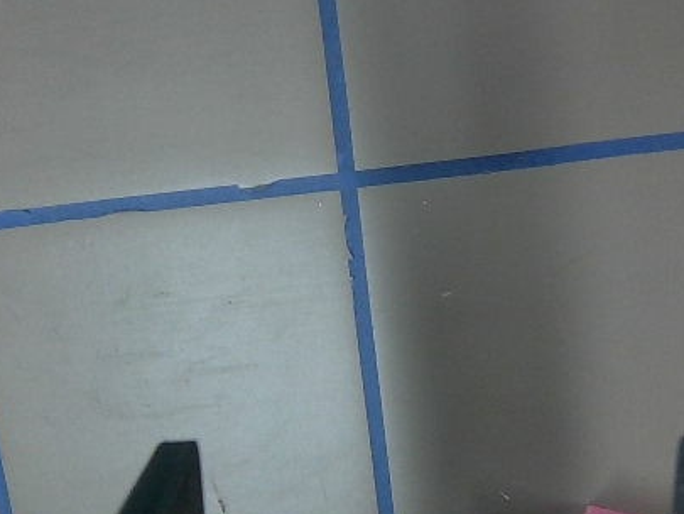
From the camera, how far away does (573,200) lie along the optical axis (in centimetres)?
45.0

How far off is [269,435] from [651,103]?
0.297 m

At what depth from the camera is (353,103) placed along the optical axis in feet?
1.465

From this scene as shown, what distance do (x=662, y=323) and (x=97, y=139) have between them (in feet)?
1.136

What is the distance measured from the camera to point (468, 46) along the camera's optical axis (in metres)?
0.438

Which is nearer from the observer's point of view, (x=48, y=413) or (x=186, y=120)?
(x=186, y=120)

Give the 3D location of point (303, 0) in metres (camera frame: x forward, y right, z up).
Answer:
(0.438, -0.021, 0.141)

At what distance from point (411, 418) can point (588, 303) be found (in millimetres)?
127

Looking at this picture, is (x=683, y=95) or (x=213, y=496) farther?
(x=213, y=496)

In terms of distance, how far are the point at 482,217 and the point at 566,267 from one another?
0.058m

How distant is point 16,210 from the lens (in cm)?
46.7

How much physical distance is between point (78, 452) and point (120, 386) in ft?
0.168

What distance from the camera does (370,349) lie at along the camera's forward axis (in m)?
0.472

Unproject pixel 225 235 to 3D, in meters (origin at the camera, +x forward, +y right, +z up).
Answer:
(0.464, -0.068, 0.012)

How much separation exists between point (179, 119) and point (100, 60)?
0.177 ft

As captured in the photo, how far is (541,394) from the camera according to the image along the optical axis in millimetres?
472

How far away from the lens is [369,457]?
484mm

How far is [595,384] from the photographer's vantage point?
1.539 feet

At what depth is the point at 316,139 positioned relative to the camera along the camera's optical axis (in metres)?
0.451

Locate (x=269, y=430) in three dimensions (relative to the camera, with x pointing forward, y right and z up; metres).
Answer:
(0.484, -0.044, -0.106)

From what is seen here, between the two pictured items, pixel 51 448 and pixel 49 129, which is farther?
pixel 51 448
